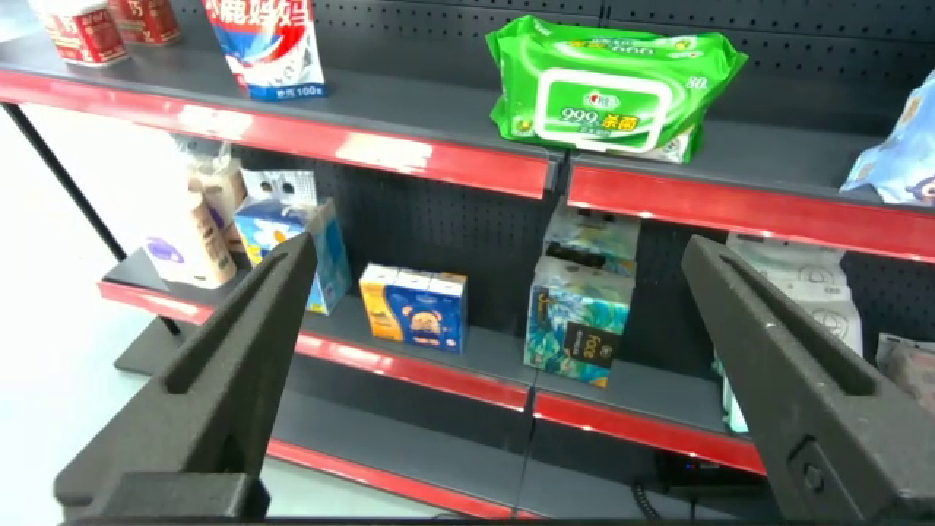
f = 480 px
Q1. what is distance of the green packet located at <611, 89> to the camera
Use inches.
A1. 16.6 in.

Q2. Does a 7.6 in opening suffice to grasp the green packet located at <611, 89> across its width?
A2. Yes.

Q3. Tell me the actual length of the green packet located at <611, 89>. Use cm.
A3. About 18.9 cm, I think.

